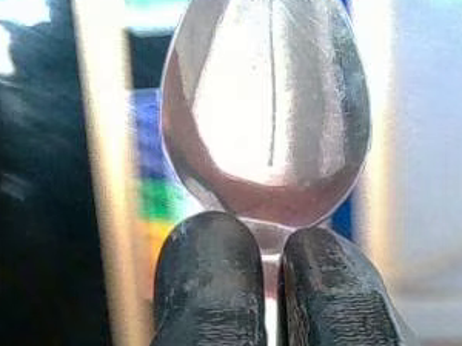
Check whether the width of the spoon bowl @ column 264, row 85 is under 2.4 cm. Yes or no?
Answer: no
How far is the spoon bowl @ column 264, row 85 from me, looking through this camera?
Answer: roughly 11.1 cm
